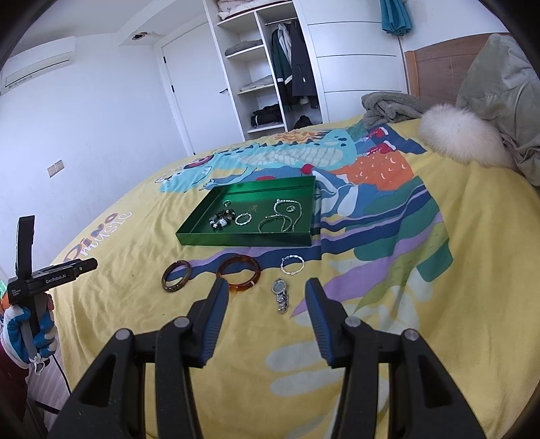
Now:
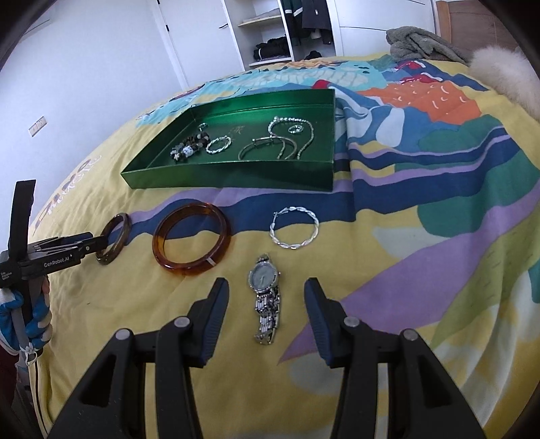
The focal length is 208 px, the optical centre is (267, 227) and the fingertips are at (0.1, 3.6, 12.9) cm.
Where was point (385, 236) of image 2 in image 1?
[336, 264]
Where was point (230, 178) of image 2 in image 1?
[255, 241]
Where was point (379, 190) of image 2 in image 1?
[334, 243]
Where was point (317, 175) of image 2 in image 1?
[302, 238]
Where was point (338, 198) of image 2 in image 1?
[313, 249]
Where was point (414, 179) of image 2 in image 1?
[356, 233]
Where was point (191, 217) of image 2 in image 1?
[236, 263]
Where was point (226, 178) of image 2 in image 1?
[253, 241]
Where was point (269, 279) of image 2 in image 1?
[282, 287]
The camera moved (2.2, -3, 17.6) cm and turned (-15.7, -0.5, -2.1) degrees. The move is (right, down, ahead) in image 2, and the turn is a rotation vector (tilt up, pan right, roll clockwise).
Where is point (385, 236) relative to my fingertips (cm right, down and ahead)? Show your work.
Match in image 1: (336, 264)
Lens distortion: too large to triangulate
Depth by eye ~ 13.3 cm
Right of the camera ~ 8.6 cm
Down from the camera ~ 0.6 cm
Offset = (right, down, depth) - fingertips = (8.6, 0.6, 13.3) - (0.1, 3.6, 12.9) = (8.5, -3.0, 0.4) cm
Between the fingers? no
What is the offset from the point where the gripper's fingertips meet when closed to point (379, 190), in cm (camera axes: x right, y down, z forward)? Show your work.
Match in image 1: (334, 243)
Lens distortion: too large to triangulate
Depth by eye ~ 15.6 cm
Right of the camera ~ 9.5 cm
Down from the camera ~ -3.1 cm
Offset = (right, down, depth) - fingertips = (9.5, -3.1, 15.6) - (0.1, 3.6, 12.9) = (9.4, -6.7, 2.7) cm
Between the fingers? no
